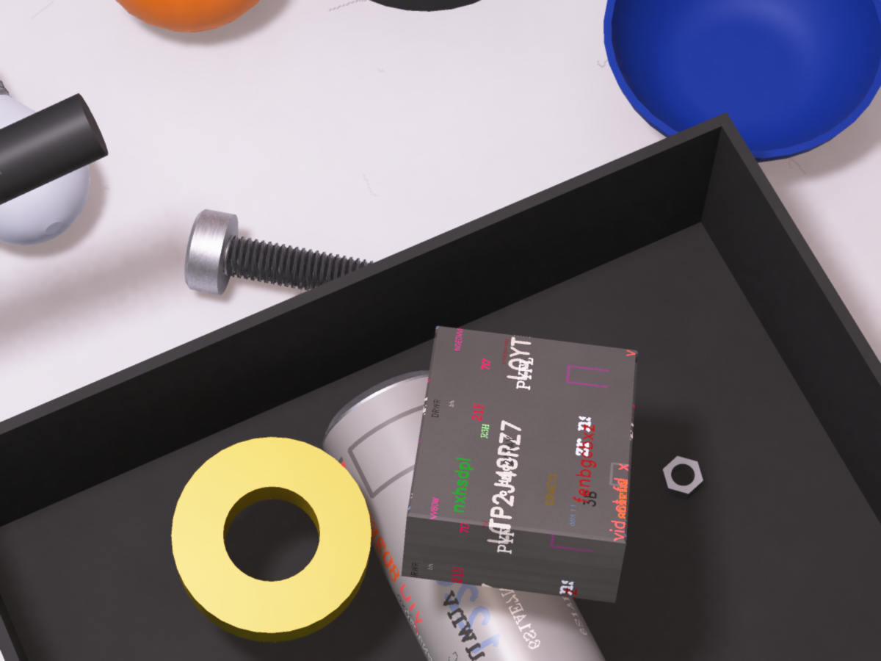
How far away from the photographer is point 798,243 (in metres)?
0.79

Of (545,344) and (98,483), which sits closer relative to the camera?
(545,344)

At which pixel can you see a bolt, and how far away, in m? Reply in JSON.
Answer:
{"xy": [253, 258], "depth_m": 0.848}

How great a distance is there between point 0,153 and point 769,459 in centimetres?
29.6

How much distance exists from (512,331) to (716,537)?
0.11 m

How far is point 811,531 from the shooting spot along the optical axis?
822 mm

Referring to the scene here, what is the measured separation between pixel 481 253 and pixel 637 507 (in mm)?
107

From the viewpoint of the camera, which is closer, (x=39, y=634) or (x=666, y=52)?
(x=39, y=634)

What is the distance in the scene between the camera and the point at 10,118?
2.772 ft

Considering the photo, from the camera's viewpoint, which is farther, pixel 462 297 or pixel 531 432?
pixel 462 297

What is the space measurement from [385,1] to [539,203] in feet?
0.52

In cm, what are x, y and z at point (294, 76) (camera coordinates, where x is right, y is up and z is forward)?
(-5.7, 9.9, 90.5)

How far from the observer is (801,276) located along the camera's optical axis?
79.5 centimetres

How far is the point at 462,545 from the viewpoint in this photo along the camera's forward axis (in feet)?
2.35

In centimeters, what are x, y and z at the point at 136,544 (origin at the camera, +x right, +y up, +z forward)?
(-10.8, -7.6, 82.0)

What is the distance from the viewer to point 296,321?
0.79 metres

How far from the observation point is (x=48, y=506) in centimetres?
82.6

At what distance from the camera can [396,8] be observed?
0.92m
